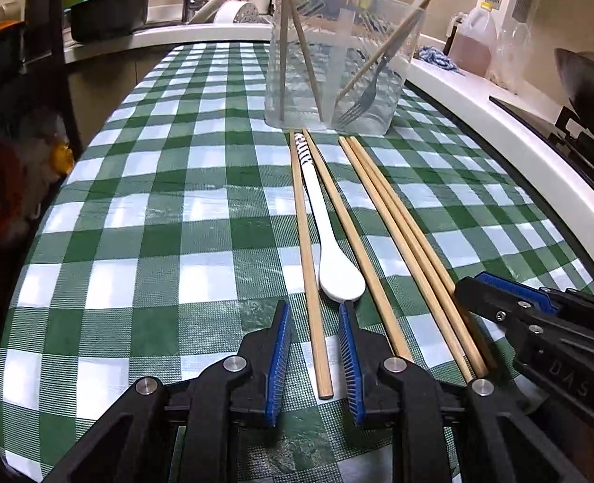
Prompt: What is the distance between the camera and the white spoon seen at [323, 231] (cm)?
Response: 17.8 centimetres

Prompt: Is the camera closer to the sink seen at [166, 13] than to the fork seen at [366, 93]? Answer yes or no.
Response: no

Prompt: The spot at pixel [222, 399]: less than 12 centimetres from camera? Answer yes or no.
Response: yes

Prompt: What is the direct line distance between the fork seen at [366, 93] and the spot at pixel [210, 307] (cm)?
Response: 25.1 centimetres

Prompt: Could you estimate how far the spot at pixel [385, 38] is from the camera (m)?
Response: 0.221 metres

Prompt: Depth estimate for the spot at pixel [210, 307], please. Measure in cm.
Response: 14.0 centimetres

